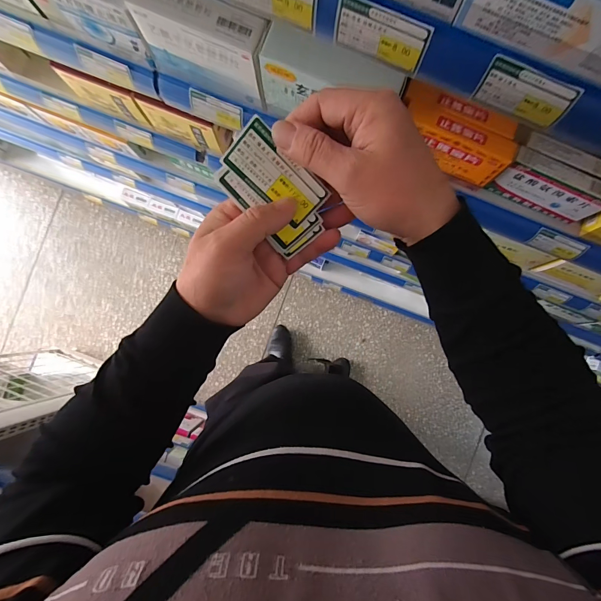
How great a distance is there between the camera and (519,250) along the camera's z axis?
57.7 centimetres

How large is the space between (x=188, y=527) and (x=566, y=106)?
394 mm

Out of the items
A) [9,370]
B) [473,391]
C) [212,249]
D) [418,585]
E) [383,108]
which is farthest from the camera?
[9,370]

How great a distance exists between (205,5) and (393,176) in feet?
1.071

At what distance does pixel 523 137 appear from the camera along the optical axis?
37.9 cm

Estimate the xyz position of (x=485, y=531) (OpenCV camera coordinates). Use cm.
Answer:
(11.0, 13.8, 18.2)

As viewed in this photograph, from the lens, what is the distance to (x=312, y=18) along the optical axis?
285 millimetres

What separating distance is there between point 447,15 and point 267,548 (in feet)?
1.201

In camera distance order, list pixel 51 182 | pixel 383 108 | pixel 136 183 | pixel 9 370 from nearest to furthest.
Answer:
pixel 383 108, pixel 9 370, pixel 136 183, pixel 51 182

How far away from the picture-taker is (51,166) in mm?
1362

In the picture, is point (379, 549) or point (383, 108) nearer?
point (379, 549)

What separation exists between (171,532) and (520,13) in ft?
1.277

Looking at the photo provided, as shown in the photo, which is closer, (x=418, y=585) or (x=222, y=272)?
(x=418, y=585)

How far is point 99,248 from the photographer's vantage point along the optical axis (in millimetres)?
1432

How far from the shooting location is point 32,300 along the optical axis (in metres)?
1.407

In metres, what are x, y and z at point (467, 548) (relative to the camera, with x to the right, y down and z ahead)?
(0.094, 0.140, 0.172)

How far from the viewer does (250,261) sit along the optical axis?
10.36 inches

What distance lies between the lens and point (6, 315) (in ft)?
4.576

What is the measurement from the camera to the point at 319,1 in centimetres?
27.4

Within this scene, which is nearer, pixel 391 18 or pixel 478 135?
pixel 391 18

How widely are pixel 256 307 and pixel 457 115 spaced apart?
308 millimetres

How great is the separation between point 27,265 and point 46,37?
46.39 inches

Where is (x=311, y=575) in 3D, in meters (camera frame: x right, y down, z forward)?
(0.006, 0.144, 0.165)
